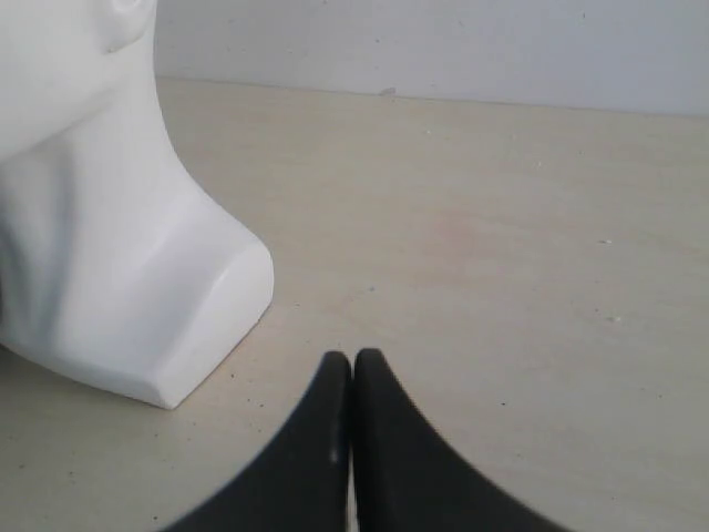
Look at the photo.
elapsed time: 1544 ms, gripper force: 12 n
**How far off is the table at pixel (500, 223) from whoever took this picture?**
approx. 0.459m

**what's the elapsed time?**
the elapsed time is 1544 ms.

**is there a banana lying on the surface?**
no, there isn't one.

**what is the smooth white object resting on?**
it's resting on the pale, speckled tabletop.

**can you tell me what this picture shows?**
a smooth white object that looks like part of a mannequin head stands on a worn, pale wooden-looking surface, with dark gripper fingers at the bottom edge and a pale wall behind.

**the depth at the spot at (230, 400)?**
approx. 0.330m

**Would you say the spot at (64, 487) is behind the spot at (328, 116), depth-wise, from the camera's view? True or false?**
false

